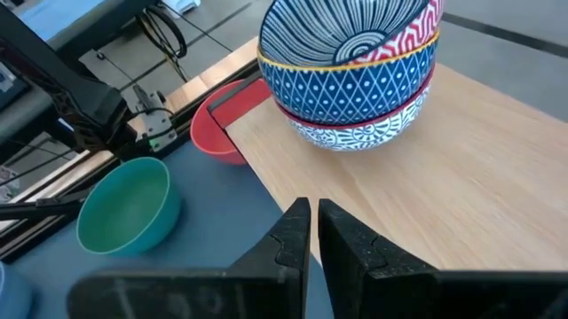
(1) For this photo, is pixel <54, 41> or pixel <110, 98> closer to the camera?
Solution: pixel <110, 98>
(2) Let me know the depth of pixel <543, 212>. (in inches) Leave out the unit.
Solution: 7.1
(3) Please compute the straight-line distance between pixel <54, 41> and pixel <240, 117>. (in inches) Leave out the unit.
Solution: 25.1
